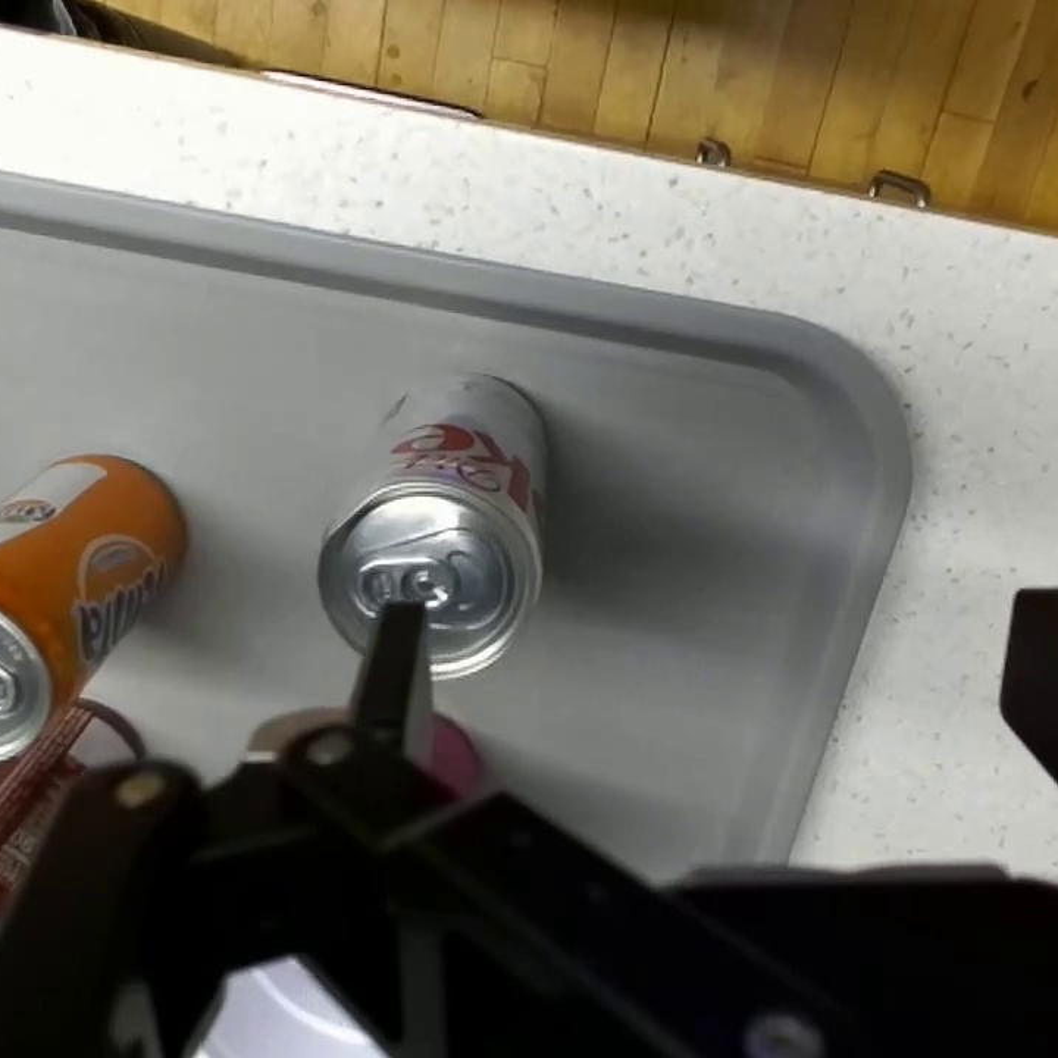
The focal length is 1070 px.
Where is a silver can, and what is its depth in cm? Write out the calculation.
Location: (431, 545)
Opposite edges: (363, 482), (542, 571)
Apparent size = √((542 − 363)² + (571 − 482)²) = 200 px
Physical size ≈ 4.9 cm
Distance from the camera = focal length × physical size ÷ apparent size = 1070 × 4.9 ÷ 200 = 26.2 cm
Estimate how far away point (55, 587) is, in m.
0.30
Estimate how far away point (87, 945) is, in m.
0.08
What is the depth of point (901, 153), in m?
1.13
